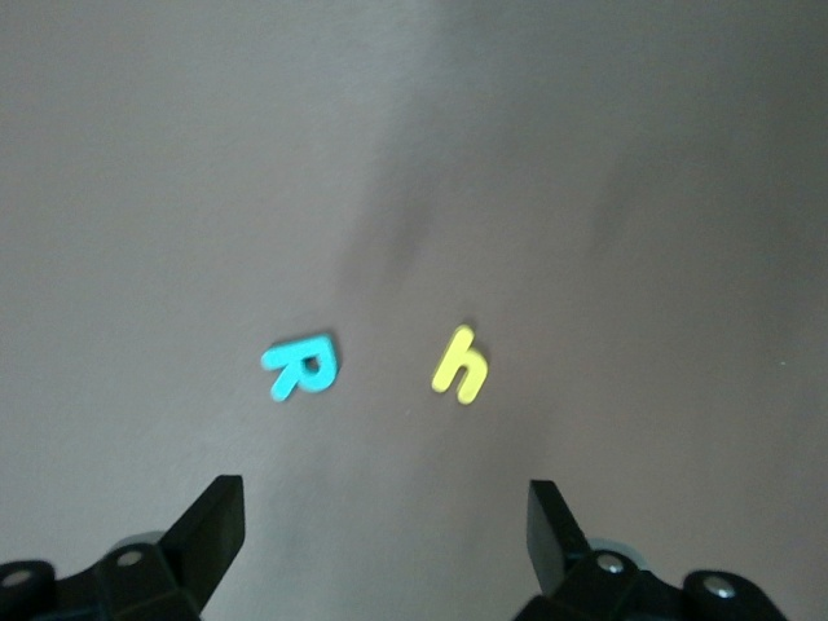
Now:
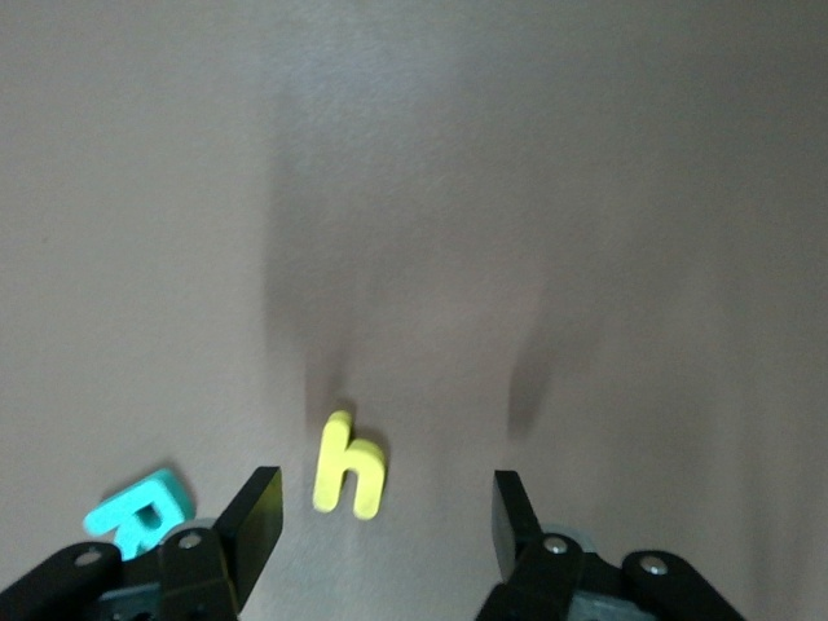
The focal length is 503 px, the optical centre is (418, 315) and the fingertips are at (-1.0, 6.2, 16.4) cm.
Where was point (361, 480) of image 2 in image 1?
[469, 375]
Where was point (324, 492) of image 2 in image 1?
[442, 377]
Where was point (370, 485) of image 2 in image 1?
[475, 380]
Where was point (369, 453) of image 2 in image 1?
[480, 358]
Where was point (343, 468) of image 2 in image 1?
[460, 364]
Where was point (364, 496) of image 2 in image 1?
[468, 386]
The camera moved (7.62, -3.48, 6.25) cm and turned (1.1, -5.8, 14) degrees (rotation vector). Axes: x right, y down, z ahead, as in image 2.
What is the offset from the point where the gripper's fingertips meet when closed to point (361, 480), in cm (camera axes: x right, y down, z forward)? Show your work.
Match in image 1: (469, 375)
Lens distortion: small
With the camera's turn undone = (469, 375) rotated by (-1.1, 5.8, -14) degrees = (535, 365)
Shift in x = 535 - 361 = 174 px
Pixels from centre = 535 - 418 = 117 px
Depth = (focal length × move right - pixels from centre × move ahead) / shift = (503 × 7.62 - 117 × 6.25) / 174 = (3832.86 - 731.25) / 174 = 3101.61 / 174 = 17.8 cm
Right of the camera = (x - centre x) × depth / focal length = (361 - 418) × 17.8 / 503 = -2.0 cm
Down from the camera = (y - centre y) × depth / focal length = (480 - 315) × 17.8 / 503 = 5.8 cm
From the fingertips = (right, down, depth) - fingertips = (-2.0, 5.8, 17.8) - (-1.0, 6.2, 16.4) = (-1.0, -0.4, 1.4) cm
Would the fingertips close on that exact spot? maybe
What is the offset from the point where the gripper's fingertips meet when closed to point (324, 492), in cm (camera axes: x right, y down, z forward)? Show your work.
Match in image 1: (442, 377)
Lens distortion: small
With the camera's turn undone = (442, 377) rotated by (-1.1, 5.8, -14) degrees = (509, 373)
Shift in x = 509 - 324 = 185 px
Pixels from centre = 509 - 418 = 91 px
Depth = (focal length × move right - pixels from centre × move ahead) / shift = (503 × 7.62 - 91 × 6.25) / 185 = (3832.86 - 568.75) / 185 = 3264.11 / 185 = 17.6 cm
Right of the camera = (x - centre x) × depth / focal length = (324 - 418) × 17.6 / 503 = -3.3 cm
Down from the camera = (y - centre y) × depth / focal length = (492 - 315) × 17.6 / 503 = 6.2 cm
From the fingertips = (right, down, depth) - fingertips = (-3.3, 6.2, 17.6) - (-1.0, 6.2, 16.4) = (-2.3, 0.0, 1.2) cm
Would the fingertips close on that exact spot? maybe
